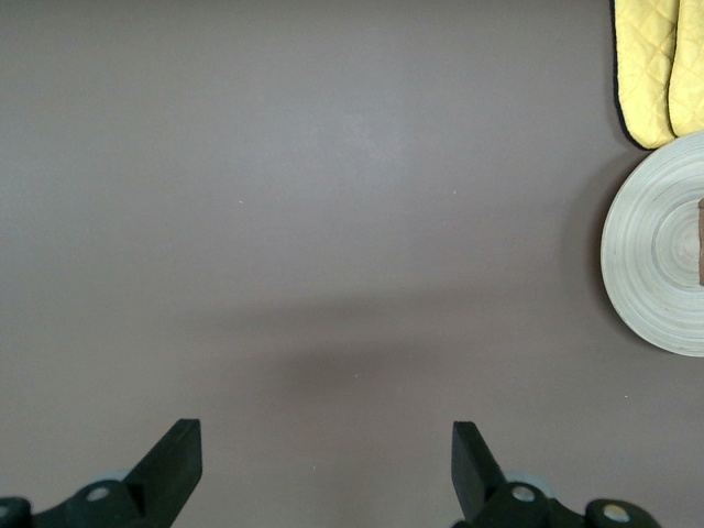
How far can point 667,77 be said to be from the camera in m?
0.53

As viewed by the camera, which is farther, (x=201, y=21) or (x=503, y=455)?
(x=503, y=455)

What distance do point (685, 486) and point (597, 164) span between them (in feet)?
1.62

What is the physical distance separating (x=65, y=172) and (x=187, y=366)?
0.987ft

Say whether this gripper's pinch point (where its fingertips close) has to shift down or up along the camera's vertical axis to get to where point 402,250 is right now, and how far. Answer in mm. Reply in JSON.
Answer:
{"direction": "up", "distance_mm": 87}

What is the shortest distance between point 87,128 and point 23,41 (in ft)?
0.41

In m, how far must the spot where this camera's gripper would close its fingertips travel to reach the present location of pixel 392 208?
0.42

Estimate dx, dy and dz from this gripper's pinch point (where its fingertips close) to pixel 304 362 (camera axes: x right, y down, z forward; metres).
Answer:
(-0.060, 0.066, 0.422)

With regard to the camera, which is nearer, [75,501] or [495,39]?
[75,501]

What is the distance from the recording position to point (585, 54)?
541mm

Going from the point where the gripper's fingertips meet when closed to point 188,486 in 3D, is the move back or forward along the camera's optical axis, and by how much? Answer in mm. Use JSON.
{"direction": "back", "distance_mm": 26}

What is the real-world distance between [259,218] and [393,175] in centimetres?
18.4

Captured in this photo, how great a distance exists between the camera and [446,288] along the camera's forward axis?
57.7 cm

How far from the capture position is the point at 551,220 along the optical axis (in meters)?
0.57

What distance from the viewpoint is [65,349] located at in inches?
22.83

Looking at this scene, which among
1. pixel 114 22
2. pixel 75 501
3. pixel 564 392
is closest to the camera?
pixel 75 501

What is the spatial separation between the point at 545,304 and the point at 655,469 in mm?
306

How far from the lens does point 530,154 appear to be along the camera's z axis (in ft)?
1.83

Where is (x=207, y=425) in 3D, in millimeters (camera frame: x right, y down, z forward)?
(-209, 220, 598)

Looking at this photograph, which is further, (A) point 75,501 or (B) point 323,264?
(B) point 323,264

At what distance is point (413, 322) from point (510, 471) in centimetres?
26.8

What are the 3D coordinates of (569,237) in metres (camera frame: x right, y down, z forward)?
(0.289, -0.043, 0.574)

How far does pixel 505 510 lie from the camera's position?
0.10 m

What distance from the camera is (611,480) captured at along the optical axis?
0.62 meters

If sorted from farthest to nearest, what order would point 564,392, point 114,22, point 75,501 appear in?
1. point 564,392
2. point 114,22
3. point 75,501

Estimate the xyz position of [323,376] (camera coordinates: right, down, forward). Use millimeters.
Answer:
(-44, 149, 590)

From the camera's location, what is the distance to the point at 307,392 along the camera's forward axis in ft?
1.95
